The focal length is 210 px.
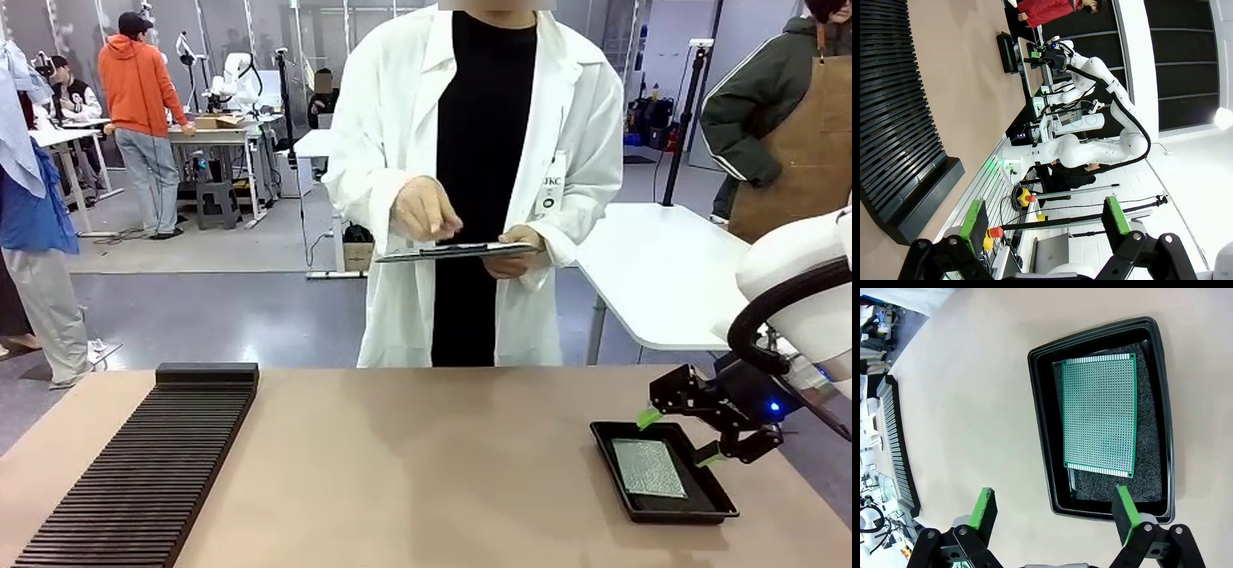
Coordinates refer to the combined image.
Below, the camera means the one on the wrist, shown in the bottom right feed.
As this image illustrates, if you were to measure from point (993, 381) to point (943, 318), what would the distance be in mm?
222

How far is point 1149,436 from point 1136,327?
0.10m

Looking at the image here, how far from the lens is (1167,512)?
0.17 m

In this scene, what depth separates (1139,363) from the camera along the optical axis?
17.6 centimetres

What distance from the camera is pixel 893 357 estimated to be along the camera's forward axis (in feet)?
9.44

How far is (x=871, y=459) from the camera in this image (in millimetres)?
1906

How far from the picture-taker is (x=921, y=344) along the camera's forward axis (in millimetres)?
425

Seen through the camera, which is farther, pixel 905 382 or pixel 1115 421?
pixel 905 382

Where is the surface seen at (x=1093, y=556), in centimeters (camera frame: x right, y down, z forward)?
(6.1, 17.0, 24.7)

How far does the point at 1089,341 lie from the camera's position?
0.617ft

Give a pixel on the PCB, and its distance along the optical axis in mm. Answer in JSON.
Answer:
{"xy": [1100, 416], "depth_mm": 207}

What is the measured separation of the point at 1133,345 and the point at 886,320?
4129 millimetres

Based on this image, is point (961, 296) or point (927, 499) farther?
point (927, 499)

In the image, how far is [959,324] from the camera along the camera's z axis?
0.33m

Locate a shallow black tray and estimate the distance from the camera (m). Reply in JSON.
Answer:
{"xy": [1040, 421], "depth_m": 0.226}

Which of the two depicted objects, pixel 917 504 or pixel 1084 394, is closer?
pixel 1084 394

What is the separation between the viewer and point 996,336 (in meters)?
0.28

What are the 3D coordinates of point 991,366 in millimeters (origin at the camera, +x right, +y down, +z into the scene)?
(-85, -98, 296)

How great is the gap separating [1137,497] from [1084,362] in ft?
0.49
